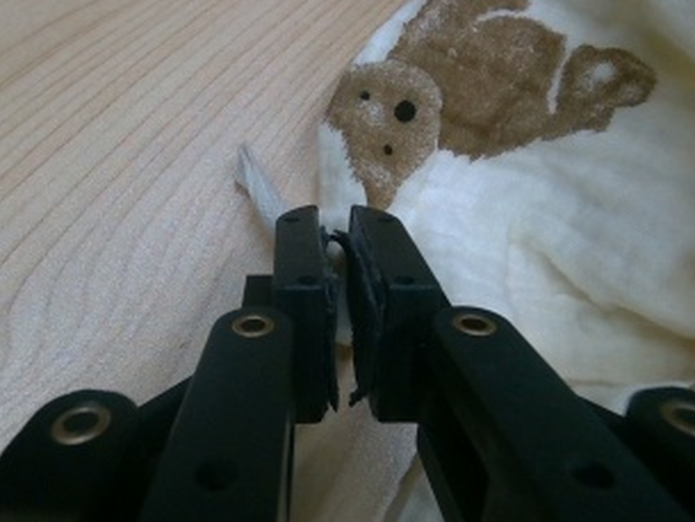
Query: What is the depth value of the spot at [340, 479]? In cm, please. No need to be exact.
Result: 10 cm
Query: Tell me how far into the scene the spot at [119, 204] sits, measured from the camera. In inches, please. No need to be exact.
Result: 4 in
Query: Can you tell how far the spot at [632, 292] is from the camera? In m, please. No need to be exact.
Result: 0.11 m
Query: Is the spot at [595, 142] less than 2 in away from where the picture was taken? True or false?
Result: false
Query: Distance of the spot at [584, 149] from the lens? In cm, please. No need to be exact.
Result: 12 cm
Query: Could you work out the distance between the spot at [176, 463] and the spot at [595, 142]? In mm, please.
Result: 111 mm
